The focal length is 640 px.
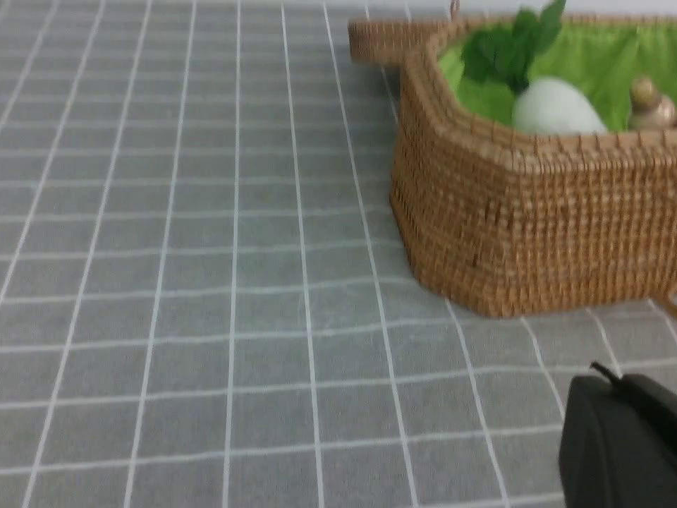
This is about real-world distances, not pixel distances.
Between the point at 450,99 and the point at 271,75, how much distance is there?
299 millimetres

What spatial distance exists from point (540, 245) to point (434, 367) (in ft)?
0.333

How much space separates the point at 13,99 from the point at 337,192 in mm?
306

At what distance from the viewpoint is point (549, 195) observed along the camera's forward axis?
1.224 ft

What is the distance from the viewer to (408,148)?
0.439m

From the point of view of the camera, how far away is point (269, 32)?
0.694m

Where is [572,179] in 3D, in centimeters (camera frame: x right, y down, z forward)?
(13.8, -4.4, 37.0)

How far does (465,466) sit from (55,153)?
39.8 cm

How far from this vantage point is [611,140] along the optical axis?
359 millimetres

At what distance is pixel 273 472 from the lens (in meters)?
0.342

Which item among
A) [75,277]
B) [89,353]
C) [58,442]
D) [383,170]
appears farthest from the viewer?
[383,170]

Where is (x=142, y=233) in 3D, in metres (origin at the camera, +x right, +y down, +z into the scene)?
(-0.141, -0.015, 0.466)

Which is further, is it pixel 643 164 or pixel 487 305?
pixel 487 305

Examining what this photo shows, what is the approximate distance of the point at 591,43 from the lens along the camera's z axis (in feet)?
1.605

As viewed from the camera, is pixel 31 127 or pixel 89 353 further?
pixel 31 127

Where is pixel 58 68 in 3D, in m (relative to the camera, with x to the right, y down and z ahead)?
(-0.263, -0.175, 0.616)

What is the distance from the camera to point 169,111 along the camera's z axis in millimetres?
579

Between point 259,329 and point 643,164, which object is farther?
point 259,329

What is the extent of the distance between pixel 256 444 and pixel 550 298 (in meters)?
0.217

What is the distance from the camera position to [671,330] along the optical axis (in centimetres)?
42.5

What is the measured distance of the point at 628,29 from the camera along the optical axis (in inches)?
19.06

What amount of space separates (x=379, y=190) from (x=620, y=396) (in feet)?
1.383

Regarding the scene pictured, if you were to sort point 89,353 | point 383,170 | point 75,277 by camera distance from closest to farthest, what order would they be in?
point 89,353
point 75,277
point 383,170
